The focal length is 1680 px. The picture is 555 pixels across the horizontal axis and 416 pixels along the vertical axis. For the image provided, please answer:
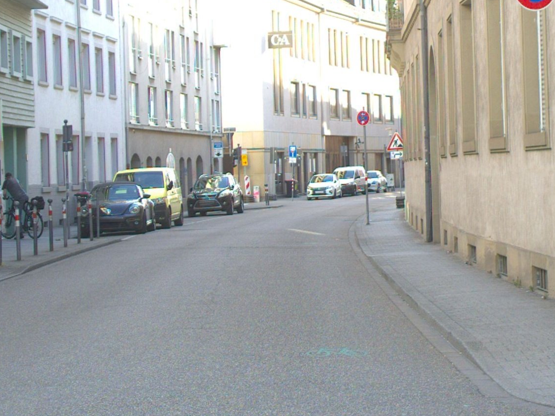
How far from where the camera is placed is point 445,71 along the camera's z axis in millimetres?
33908

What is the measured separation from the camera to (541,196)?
19379mm

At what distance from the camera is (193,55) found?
74.2 meters

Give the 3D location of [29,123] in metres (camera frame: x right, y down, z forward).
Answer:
(-6.60, -2.24, 44.84)

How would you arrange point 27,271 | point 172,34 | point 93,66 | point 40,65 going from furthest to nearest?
point 172,34, point 93,66, point 40,65, point 27,271

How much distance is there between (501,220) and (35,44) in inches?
996

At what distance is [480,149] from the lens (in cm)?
2457

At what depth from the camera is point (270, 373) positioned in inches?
497

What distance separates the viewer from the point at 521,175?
20.9 meters

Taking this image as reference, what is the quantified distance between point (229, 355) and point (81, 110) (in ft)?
133

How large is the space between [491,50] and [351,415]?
13.5m

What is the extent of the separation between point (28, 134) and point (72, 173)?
6115 mm

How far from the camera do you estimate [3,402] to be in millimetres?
10982

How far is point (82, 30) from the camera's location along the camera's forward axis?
178ft

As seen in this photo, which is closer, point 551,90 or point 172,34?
point 551,90

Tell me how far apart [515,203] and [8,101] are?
21042 millimetres

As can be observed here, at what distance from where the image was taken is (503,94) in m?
22.2

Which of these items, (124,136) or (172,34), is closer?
(124,136)

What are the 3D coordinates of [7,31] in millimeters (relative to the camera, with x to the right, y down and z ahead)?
(-6746, -4388, 41998)

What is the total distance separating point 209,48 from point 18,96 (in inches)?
1379

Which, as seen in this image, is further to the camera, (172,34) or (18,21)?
(172,34)

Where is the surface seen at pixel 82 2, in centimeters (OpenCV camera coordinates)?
(-630, -660, 5438)

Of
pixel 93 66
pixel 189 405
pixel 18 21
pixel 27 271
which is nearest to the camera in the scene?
pixel 189 405
